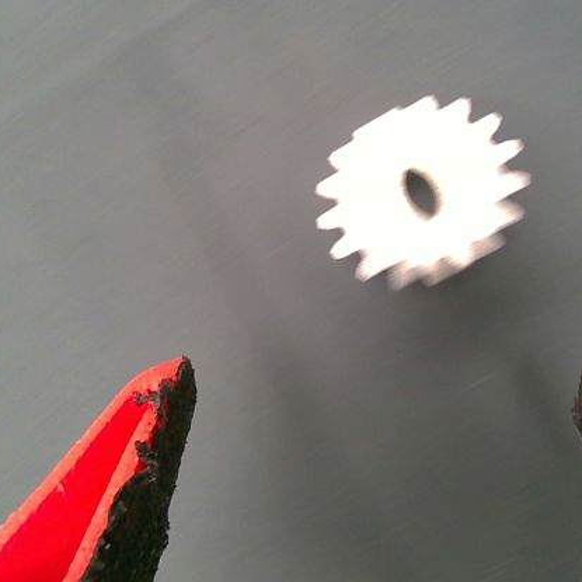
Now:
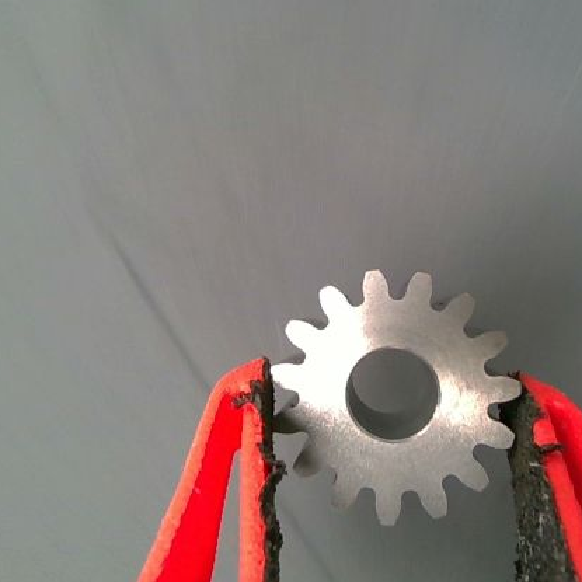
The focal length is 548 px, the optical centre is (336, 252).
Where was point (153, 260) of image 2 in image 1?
[186, 139]
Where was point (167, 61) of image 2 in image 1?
out of view
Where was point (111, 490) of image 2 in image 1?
[102, 402]
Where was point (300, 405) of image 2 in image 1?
moved
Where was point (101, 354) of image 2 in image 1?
[107, 242]
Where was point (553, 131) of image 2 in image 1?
out of view
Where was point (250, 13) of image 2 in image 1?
out of view
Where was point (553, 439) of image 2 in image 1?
on the gripper
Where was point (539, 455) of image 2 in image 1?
on the gripper
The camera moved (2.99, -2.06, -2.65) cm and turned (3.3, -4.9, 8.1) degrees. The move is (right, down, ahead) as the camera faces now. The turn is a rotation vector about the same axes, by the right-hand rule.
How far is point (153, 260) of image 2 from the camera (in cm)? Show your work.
Match in image 1: (186, 139)
Lens distortion: small
With the camera's turn undone = (186, 139) rotated by (-3.3, 4.9, -8.1) degrees = (225, 192)
Parallax in x = 225 - 153 = 72 px
Pixels from centre = 225 - 336 = -111 px
Depth = (focal length * move right - pixels from centre * move ahead) / parallax = (548 * 2.99 - (-111) * (-2.65)) / 72 = (1638.52 - 294.15) / 72 = 1344.37 / 72 = 18.7 cm
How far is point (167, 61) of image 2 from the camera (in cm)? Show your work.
Match in image 1: out of view, so can't triangulate
Estimated depth: about 19.3 cm
